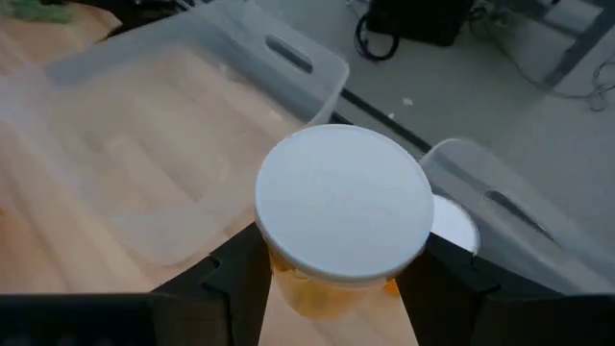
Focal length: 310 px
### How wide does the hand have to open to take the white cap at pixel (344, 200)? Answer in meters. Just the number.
0.045

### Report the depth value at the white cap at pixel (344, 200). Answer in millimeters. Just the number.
78

